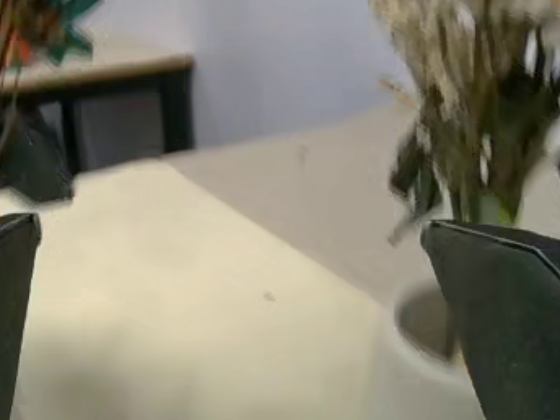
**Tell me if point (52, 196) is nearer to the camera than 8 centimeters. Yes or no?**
no

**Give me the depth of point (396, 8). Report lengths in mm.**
182 millimeters

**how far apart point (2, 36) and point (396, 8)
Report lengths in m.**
0.111 meters

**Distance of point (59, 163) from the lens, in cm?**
20.8 centimeters

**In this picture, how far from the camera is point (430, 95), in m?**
0.190 meters

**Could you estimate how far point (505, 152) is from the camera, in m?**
0.175 meters

